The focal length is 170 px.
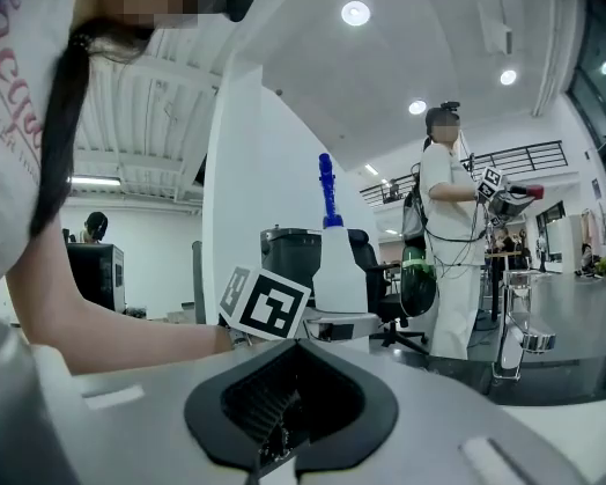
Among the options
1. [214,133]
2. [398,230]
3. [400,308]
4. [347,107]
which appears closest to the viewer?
[214,133]

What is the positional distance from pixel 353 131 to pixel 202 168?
504.8 cm

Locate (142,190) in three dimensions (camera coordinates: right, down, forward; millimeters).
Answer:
(-3276, -1159, 2798)

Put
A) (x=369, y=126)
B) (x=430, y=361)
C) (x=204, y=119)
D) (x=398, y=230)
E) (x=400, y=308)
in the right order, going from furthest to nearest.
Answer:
(x=398, y=230)
(x=369, y=126)
(x=204, y=119)
(x=400, y=308)
(x=430, y=361)

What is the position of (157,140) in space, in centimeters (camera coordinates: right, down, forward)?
(-187.3, -138.6, 173.8)

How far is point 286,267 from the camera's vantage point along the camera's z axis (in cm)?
106.9

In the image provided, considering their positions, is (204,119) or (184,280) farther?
(184,280)

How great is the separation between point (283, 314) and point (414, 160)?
8244 millimetres

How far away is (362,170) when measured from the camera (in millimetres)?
7424

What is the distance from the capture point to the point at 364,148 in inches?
237.24

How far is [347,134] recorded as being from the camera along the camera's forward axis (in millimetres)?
5552

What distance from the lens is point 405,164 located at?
21.320ft

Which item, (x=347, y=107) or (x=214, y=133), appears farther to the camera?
(x=347, y=107)

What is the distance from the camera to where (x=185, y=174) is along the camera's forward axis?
227.6cm

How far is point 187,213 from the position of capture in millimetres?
3675

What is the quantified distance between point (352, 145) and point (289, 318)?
7167mm

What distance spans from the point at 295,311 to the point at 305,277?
988 mm

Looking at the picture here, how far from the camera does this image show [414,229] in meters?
0.880

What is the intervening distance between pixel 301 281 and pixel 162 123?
2360 millimetres

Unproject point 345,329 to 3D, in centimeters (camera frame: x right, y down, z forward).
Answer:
(4.9, 10.0, 18.4)

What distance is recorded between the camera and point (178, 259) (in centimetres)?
337.3

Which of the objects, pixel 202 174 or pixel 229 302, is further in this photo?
pixel 202 174

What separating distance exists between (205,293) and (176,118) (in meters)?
2.085
